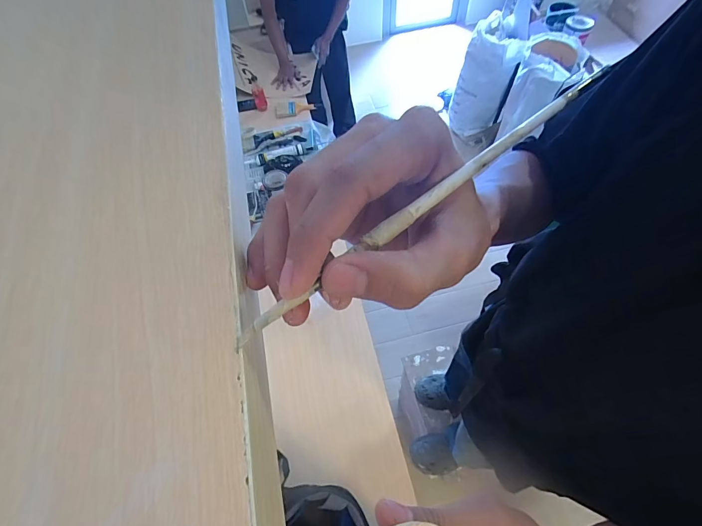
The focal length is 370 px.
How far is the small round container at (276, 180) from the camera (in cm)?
150.5
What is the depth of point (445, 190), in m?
0.144
